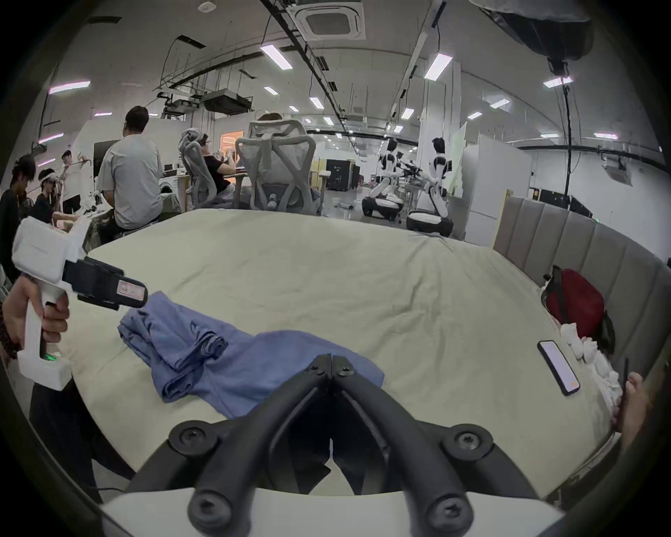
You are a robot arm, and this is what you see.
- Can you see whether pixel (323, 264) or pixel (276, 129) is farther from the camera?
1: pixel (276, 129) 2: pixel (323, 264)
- 1: pixel (276, 129)
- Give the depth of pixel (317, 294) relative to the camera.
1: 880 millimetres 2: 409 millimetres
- 2: 409 millimetres
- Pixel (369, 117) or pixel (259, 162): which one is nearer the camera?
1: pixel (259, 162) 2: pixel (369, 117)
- 1: pixel (259, 162)
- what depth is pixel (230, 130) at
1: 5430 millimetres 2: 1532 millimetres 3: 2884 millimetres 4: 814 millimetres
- 1: 5430 millimetres
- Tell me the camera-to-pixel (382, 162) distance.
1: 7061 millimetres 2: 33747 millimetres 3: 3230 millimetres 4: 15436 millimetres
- 3: 3230 millimetres
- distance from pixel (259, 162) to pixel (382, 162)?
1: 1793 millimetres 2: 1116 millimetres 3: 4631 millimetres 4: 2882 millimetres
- 4: 2882 millimetres
